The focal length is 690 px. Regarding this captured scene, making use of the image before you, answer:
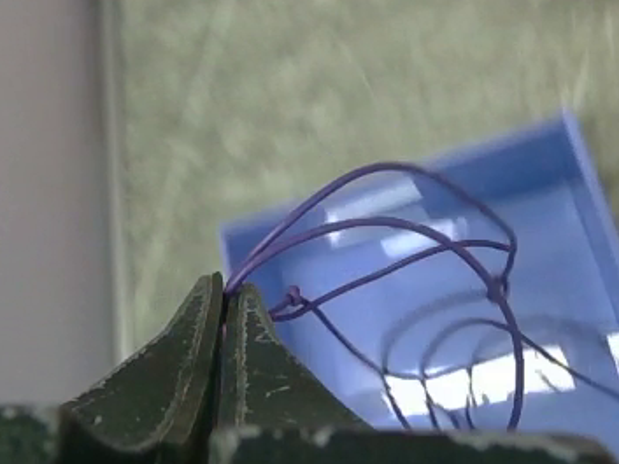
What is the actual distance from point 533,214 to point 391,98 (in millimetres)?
108

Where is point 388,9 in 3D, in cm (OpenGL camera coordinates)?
(4.8, 13.6, -42.0)

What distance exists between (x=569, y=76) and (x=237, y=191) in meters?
0.198

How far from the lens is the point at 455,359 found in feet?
1.134

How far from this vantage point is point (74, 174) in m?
0.466

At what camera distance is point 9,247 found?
1.283ft

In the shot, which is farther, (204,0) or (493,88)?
(204,0)

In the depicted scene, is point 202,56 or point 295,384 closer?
point 295,384

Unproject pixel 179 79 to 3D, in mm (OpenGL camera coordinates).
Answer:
(-90, 106, -467)

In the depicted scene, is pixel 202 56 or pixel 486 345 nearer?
pixel 486 345

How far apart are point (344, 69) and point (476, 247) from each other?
0.140 metres

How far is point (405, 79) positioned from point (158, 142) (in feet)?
0.559

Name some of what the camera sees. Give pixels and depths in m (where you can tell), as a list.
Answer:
- blue tray [586,300]: 0.331 m
- thin purple cable [437,249]

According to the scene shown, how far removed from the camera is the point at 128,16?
1.647 feet

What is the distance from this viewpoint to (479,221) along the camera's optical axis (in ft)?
1.176

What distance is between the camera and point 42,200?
42.8 cm

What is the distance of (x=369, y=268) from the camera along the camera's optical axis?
37.3 centimetres

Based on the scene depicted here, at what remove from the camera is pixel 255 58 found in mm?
447
